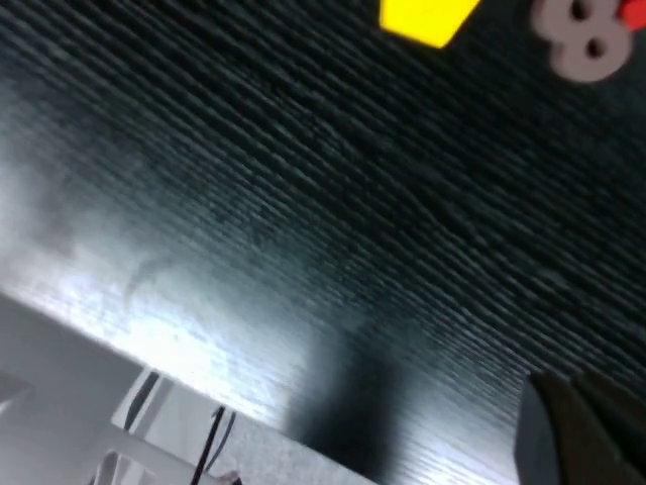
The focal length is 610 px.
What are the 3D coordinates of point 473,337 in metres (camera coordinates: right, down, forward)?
(0.076, 0.042, 0.294)

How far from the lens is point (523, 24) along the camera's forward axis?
9.08 inches

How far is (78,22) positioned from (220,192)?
85mm

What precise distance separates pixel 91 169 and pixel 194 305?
0.262ft

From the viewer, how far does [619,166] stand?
0.25m

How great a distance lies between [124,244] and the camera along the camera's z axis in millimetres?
285

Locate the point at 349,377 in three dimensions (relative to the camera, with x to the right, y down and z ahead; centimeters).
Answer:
(1.8, 6.6, 31.3)

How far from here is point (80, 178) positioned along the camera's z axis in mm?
270

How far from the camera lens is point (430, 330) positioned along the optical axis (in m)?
0.29

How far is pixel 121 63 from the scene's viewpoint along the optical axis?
0.800 ft

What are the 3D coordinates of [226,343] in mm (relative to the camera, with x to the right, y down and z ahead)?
(-45, 47, 308)

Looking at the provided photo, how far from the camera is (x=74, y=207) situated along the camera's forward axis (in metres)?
0.28

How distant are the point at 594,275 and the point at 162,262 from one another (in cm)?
19.7

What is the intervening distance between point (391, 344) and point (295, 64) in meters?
0.14

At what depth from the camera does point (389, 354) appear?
30.4 cm

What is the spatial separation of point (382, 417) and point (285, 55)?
0.19m

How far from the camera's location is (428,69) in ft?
0.78

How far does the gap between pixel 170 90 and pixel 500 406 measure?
22.1 cm
